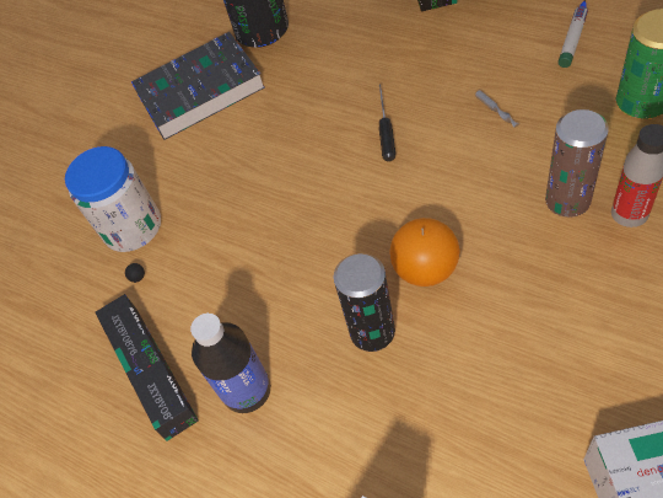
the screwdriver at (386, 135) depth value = 99.6cm
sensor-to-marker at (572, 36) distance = 104.1cm
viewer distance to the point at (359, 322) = 77.9cm
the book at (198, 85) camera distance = 109.5cm
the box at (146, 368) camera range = 82.8cm
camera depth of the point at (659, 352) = 78.9cm
